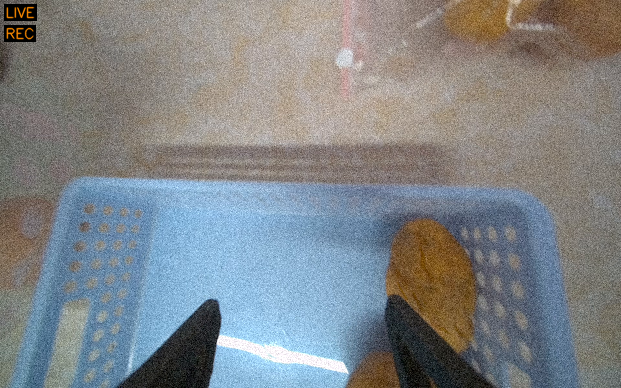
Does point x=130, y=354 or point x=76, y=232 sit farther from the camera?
point x=130, y=354

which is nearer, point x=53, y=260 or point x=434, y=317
point x=434, y=317

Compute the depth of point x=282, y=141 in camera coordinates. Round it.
0.24 m

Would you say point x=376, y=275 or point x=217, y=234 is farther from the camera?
point x=217, y=234

